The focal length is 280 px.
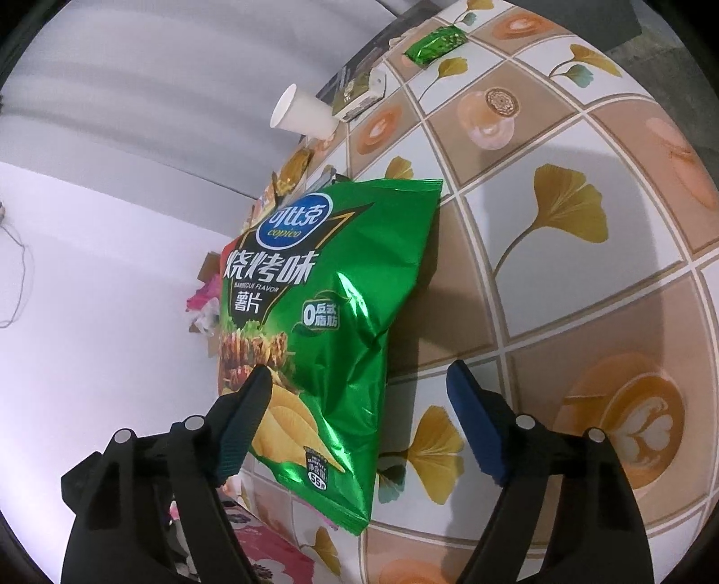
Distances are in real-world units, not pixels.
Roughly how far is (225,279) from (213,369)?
154.2 centimetres

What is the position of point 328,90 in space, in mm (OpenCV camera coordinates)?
(-88, -631, 672)

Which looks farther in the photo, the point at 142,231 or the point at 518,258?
the point at 142,231

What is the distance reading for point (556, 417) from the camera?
82 millimetres

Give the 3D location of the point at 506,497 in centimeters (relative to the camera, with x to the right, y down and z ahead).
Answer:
(3.4, 4.6, 4.4)

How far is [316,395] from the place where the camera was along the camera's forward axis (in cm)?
11.7

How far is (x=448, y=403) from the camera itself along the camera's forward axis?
125mm

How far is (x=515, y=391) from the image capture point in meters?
0.100

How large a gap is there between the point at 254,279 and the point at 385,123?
8.35 inches

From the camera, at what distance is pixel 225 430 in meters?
0.068

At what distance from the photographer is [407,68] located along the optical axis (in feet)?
0.795

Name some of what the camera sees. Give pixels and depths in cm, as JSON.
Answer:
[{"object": "green chip bag", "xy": [324, 324], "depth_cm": 12.4}]

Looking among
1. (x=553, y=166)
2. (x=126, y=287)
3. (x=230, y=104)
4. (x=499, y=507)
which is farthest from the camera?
(x=126, y=287)

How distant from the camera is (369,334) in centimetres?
12.7

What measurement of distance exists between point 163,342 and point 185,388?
0.962 feet

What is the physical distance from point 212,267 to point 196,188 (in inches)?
17.04

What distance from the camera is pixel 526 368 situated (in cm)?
9.9

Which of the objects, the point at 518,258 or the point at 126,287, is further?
the point at 126,287
